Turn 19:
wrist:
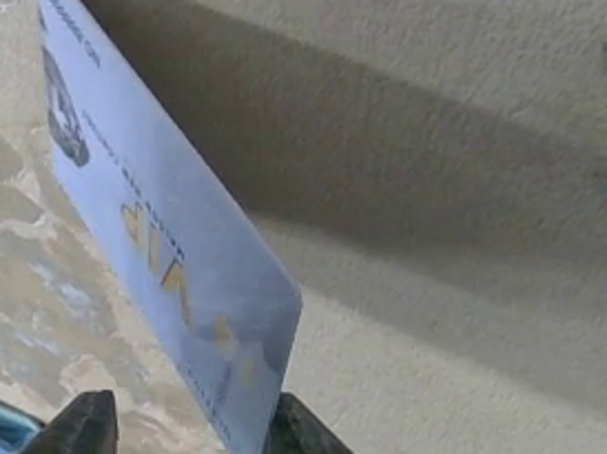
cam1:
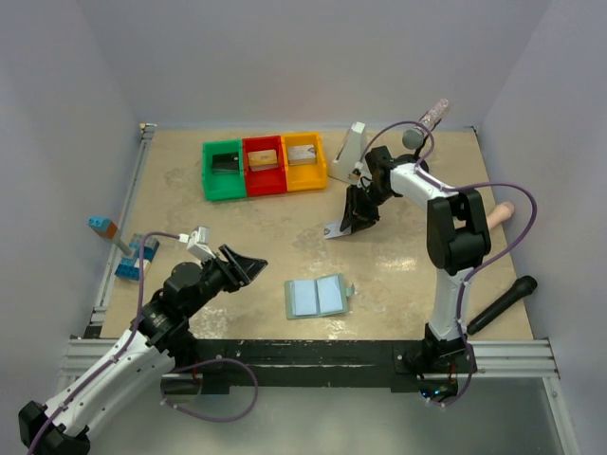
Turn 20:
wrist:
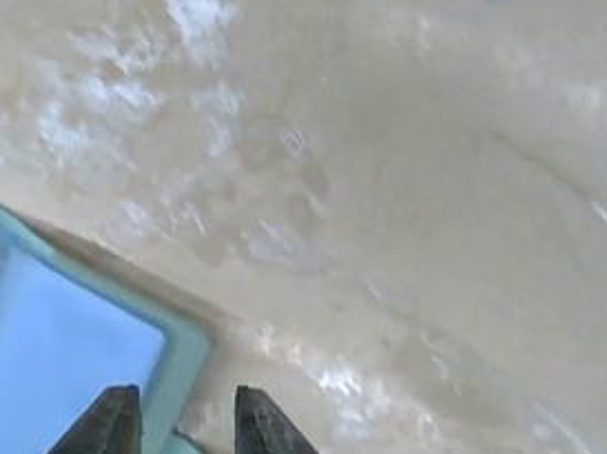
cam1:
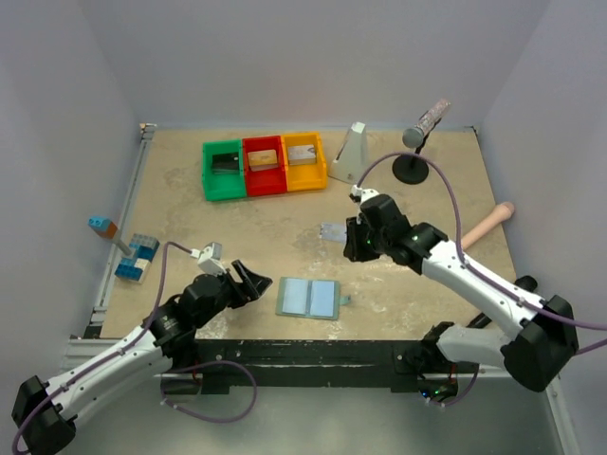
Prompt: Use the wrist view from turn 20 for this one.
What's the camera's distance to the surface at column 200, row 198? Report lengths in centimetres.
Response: 26.9

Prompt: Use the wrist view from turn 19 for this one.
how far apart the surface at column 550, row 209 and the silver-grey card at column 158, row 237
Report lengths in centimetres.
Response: 6.4

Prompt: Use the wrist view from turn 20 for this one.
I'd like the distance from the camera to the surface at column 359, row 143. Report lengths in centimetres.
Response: 26.1

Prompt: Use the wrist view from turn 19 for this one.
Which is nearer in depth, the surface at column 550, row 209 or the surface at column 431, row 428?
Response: surface at column 550, row 209

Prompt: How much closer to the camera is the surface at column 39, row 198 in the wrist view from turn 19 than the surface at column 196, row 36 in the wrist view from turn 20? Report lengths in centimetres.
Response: 6.5

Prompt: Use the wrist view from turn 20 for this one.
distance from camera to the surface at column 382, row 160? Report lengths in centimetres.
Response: 26.1

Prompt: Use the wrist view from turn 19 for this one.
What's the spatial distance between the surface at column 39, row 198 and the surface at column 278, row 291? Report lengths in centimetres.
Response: 9.2

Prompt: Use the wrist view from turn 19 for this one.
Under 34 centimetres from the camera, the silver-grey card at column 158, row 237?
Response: yes

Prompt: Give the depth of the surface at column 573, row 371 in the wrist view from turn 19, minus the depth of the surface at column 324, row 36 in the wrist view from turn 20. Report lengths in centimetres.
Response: -9.9

